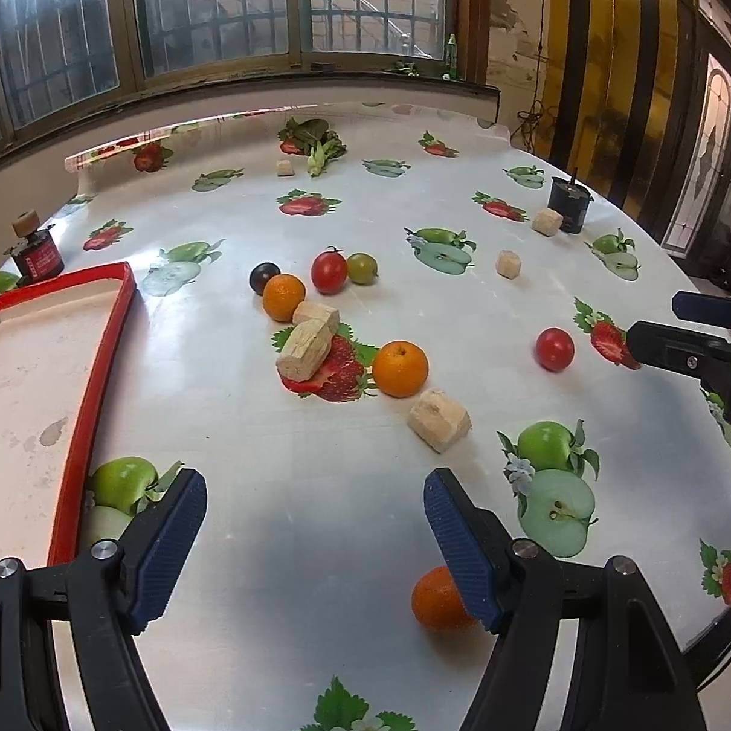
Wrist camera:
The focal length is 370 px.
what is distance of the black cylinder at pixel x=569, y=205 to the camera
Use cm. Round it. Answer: Around 37 cm
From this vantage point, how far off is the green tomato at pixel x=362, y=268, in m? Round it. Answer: Around 0.30 m
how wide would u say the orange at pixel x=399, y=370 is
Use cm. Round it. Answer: Around 4 cm
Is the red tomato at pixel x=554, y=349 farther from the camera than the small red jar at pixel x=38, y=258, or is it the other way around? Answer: The small red jar
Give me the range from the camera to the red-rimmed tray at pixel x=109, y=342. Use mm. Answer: Around 249 mm
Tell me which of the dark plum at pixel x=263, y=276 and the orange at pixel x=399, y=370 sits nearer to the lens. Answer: The orange
